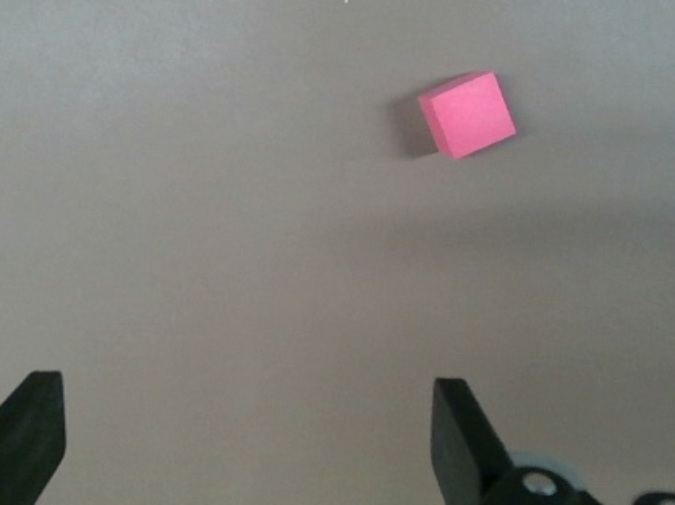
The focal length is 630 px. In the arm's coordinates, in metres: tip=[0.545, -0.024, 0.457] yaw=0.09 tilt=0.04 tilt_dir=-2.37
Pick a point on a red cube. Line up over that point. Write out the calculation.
Red cube: pixel (466, 115)
Going straight down, the gripper lands at: (294, 184)
Gap right in the picture ≈ 0.155 m
Gap up in the picture ≈ 0.065 m
Picture right, in the arm's axes = (cos(yaw), sin(yaw)) = (cos(0.09), sin(0.09)) = (0.996, 0.090)
Picture up, in the arm's axes = (-sin(yaw), cos(yaw)) = (-0.090, 0.996)
Move = gap right · picture right + gap up · picture up = 0.155 · (0.996, 0.090) + 0.065 · (-0.090, 0.996) = (0.149, 0.079) m
Goal = tip + move = (0.545, -0.024) + (0.149, 0.079) = (0.694, 0.055) m
Length of the move = √(0.149² + 0.079²) = 0.169 m
Lined up before moving (within 0.02 m)? 0.169 ≥ 0.02, so no
